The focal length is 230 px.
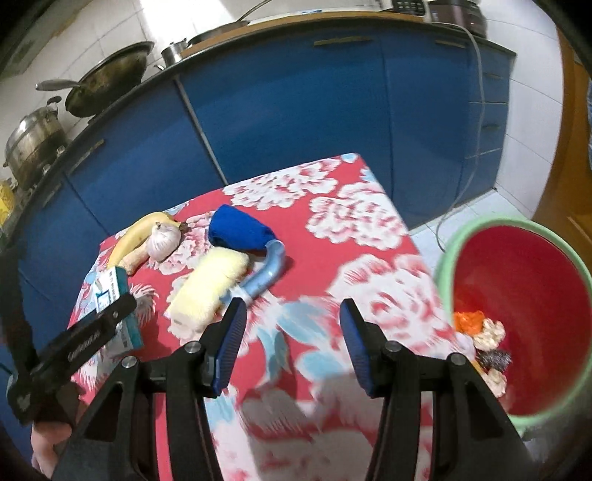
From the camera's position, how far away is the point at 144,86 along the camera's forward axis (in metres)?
0.294

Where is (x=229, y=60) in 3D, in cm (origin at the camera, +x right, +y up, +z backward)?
(-13.0, 37.0, -33.1)

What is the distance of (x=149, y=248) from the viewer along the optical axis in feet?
0.838

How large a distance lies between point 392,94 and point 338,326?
22.97 inches

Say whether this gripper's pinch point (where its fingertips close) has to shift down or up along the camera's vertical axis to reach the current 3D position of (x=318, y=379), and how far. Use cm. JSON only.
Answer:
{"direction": "down", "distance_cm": 5.6}

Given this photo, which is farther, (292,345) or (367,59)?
(367,59)

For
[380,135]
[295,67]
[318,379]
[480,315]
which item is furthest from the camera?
[380,135]

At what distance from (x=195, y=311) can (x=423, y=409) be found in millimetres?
195

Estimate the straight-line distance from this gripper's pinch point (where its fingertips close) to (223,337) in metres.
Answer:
0.054

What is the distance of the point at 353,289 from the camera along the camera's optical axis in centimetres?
17.8

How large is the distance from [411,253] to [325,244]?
8.3 cm

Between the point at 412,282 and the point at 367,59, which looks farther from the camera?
the point at 367,59

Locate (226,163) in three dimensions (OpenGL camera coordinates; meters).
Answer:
(-0.158, 0.190, -0.488)

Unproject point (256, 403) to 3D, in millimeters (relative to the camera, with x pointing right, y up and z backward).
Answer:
(-27, -114, -133)

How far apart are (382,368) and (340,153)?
0.561 meters

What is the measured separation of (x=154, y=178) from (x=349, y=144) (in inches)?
19.40

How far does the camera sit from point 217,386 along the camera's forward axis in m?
0.065

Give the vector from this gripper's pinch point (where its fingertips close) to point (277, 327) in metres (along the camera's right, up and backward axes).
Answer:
(-0.015, -0.029, -0.044)

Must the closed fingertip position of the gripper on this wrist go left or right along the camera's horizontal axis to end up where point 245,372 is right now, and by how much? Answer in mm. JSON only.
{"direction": "left", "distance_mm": 39}

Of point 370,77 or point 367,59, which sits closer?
point 367,59

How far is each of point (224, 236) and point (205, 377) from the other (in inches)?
6.07

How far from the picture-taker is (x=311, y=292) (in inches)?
7.38

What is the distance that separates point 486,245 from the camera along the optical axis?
0.214m

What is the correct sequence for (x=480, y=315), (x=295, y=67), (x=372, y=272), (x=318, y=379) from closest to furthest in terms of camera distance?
1. (x=318, y=379)
2. (x=372, y=272)
3. (x=480, y=315)
4. (x=295, y=67)

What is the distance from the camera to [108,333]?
0.117m

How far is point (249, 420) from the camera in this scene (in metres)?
0.125

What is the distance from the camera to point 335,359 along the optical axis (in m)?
0.144
